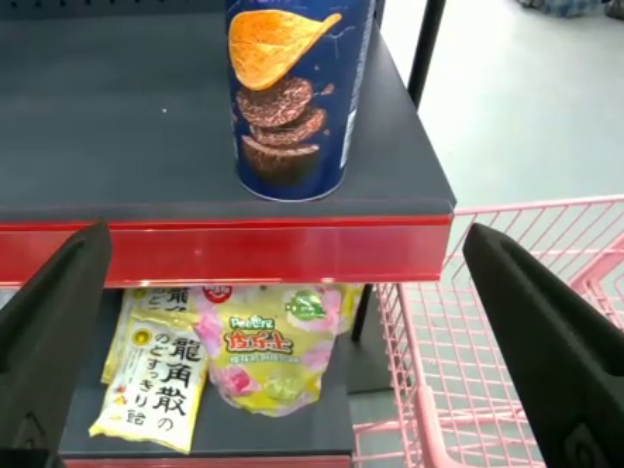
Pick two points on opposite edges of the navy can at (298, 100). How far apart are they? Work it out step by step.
Actual size ≈ 6.2 cm
Opposite edges: (231, 100), (357, 100)
Size in pixels = 357 − 231 = 126 px
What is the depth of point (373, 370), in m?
1.16
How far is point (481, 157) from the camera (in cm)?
185.9
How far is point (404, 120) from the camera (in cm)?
31.9
